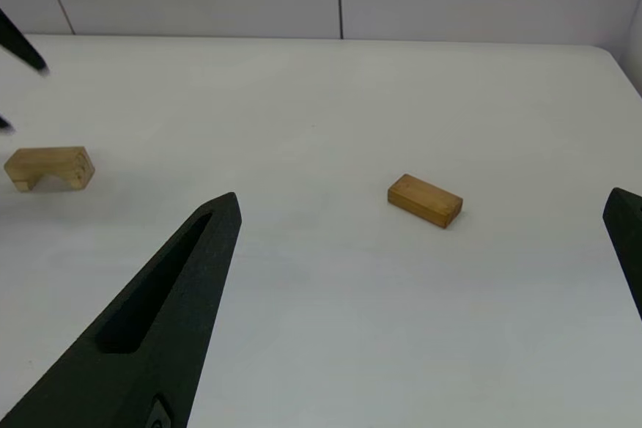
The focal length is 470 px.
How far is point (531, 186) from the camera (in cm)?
43.8
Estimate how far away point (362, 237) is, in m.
0.39
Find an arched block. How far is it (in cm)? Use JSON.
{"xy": [50, 168], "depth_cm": 41.4}
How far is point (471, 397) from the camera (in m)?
0.29
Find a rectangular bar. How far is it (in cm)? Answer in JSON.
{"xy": [424, 199], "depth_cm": 39.9}
